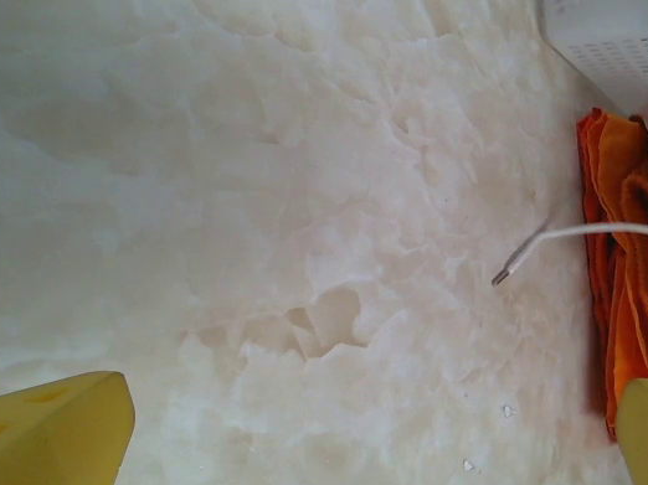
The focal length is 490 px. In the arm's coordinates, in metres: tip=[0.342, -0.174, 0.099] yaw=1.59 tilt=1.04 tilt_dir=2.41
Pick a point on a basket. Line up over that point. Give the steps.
Basket: at (636, 14)
Where the gripper would land: (162, 374)
Error right in the picture ≈ 0.276 m
Error up in the picture ≈ 0.234 m
Picture right, in the arm's axes = (cos(yaw), sin(yaw)) = (cos(1.59), sin(1.59)) = (-0.019, 1.000)
Picture up, in the arm's axes = (-sin(yaw), cos(yaw)) = (-1.000, -0.019)
Move = error right × picture right + error up × picture up = 0.276 × (-0.019, 1.000) + 0.234 × (-1.000, -0.019) = (-0.239, 0.272) m
Target = tip + move = (0.342, -0.174) + (-0.239, 0.272) = (0.103, 0.098) m
Length of the move = √((-0.239)² + 0.272²) = 0.362 m
Lined up before moving (within 0.02 m)? 0.362 ≥ 0.02, so no
